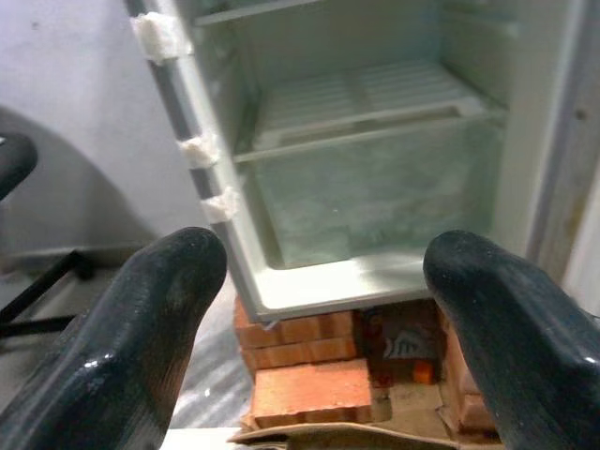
Can you estimate how far the spot at pixel [65, 28] is from the spot at pixel [266, 293] in millimetres? 709 mm
Tell me whether the spot at pixel [266, 293] is closer to the camera than the spot at pixel [247, 414]. yes
which of the spot at pixel [483, 335] and the spot at pixel [65, 28] does the camera see from farther away the spot at pixel [65, 28]
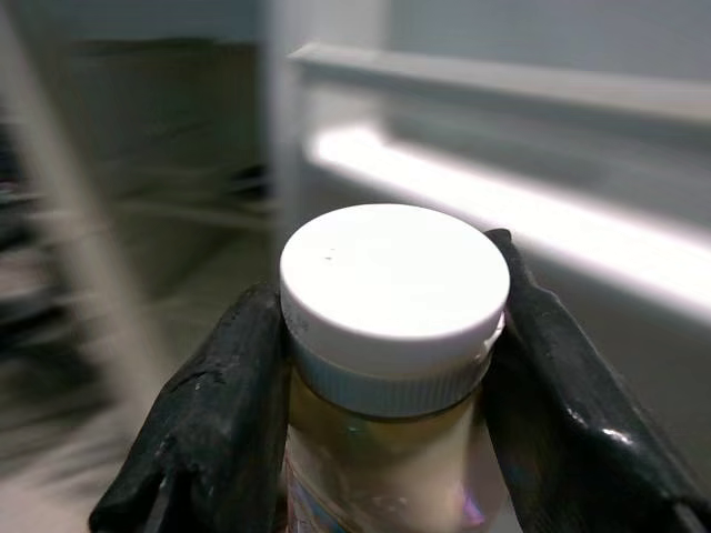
Can you estimate how far the spot at pixel [404, 220] is from the spot at pixel [426, 355] in millimetres? 32 mm
Tell me whether the spot at pixel [32, 515] is closer to the camera than the spot at pixel [311, 424]. no
which of the spot at pixel [426, 355] and the spot at pixel [404, 220] does the camera see from farther away the spot at pixel [404, 220]
